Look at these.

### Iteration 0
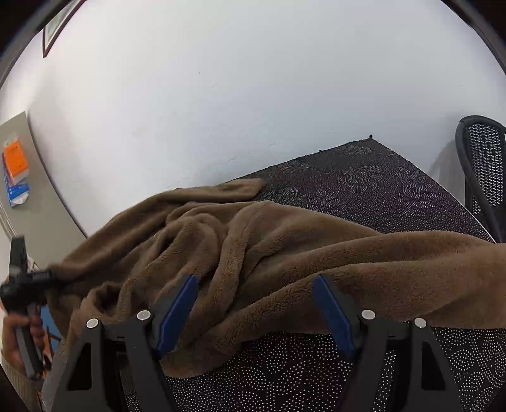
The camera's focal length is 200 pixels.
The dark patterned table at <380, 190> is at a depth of twenty-five centimetres.
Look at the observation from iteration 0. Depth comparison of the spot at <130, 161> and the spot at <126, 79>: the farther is the spot at <130, 161>.

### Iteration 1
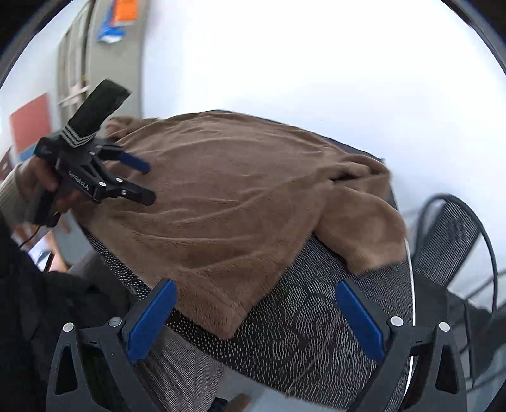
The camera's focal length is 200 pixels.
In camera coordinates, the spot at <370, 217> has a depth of twenty-three centimetres.
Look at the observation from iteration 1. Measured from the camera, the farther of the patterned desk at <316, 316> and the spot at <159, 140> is the spot at <159, 140>.
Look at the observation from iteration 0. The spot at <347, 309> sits eight centimetres from the camera.

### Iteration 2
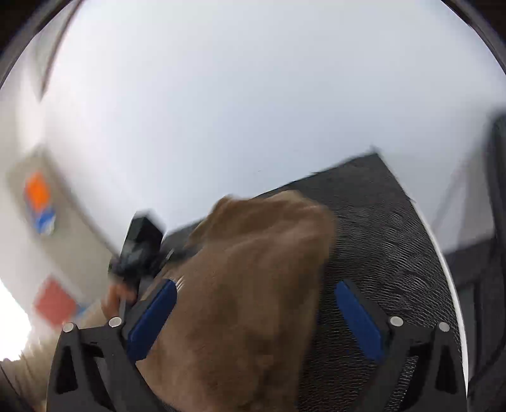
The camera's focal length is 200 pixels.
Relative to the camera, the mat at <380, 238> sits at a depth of twenty-one centimetres.
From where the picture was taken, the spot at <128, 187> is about sixty-eight centimetres away.
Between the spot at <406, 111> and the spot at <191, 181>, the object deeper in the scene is the spot at <191, 181>.
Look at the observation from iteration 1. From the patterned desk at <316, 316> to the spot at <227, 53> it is one hundred four centimetres.
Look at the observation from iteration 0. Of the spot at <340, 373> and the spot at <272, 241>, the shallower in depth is the spot at <340, 373>.

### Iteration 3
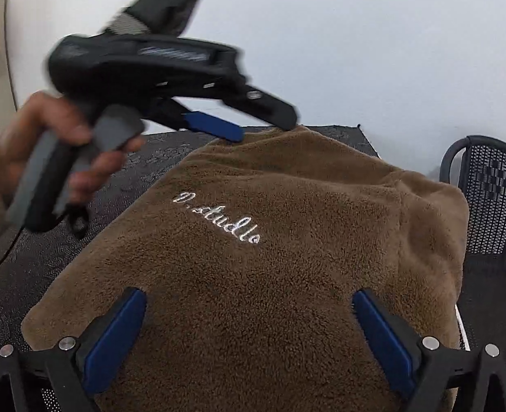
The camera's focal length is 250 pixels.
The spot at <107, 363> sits six centimetres from the camera.
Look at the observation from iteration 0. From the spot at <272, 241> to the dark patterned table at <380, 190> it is twenty centimetres.
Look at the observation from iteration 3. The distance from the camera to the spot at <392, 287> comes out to twelve centimetres.
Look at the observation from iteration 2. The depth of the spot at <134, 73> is thirty-seven centimetres.
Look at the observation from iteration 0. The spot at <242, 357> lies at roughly thirteen centimetres from the camera.
